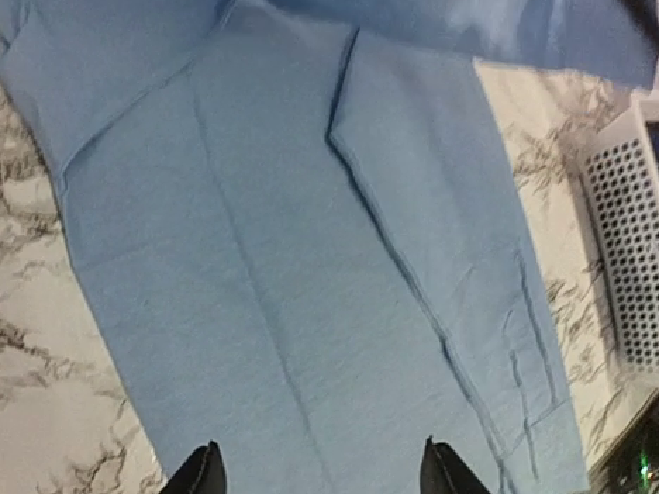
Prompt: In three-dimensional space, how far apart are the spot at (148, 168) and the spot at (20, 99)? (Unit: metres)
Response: 0.087 metres.

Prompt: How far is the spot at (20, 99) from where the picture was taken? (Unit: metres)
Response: 0.217 metres.

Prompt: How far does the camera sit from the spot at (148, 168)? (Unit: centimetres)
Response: 25.1 centimetres.

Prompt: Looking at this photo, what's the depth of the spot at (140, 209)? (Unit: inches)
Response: 9.7 inches.

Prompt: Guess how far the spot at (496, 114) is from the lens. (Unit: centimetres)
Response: 42.1 centimetres.

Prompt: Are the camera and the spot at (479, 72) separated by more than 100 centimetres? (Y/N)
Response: N.

